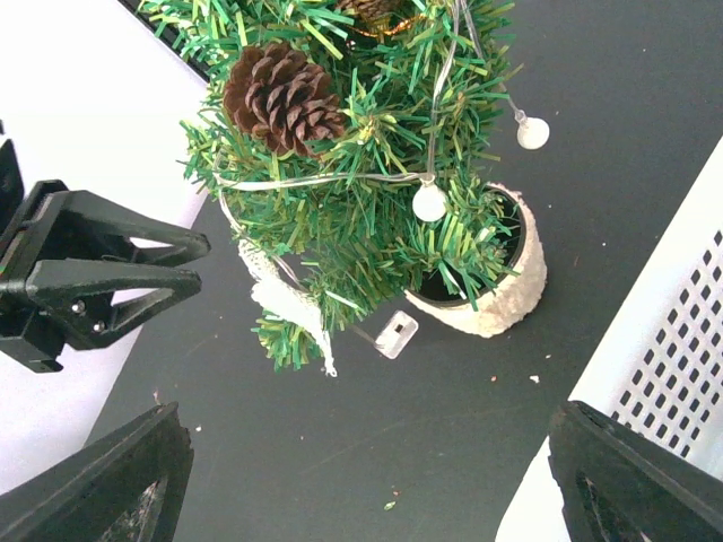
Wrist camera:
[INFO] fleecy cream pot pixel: column 508, row 294
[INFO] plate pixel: No plate in view
